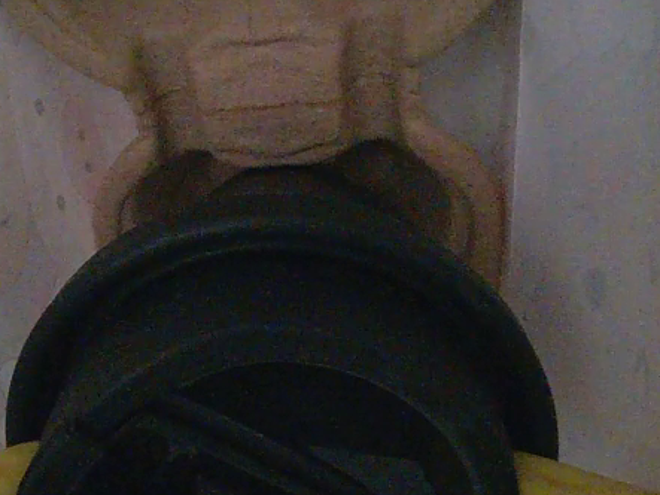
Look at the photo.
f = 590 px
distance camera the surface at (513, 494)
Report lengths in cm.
7.7 centimetres
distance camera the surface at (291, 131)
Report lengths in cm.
12.5 centimetres
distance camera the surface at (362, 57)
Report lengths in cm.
12.3 centimetres
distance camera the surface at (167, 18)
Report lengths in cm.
12.0 centimetres
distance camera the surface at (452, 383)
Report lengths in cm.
7.4 centimetres
